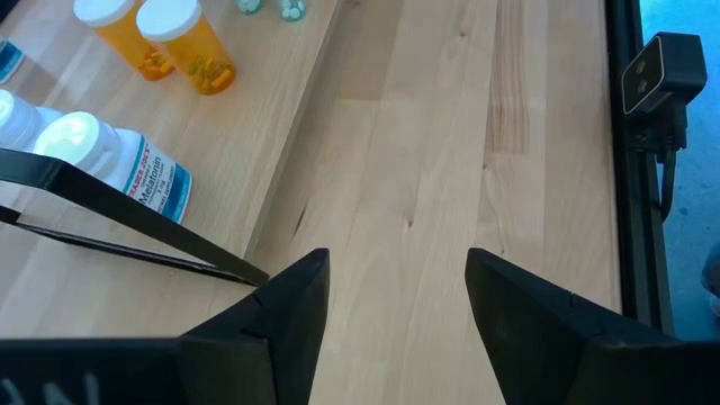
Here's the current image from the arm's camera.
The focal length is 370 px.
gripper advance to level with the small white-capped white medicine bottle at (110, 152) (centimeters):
10.0
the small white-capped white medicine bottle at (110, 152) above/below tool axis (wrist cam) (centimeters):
1.5 up
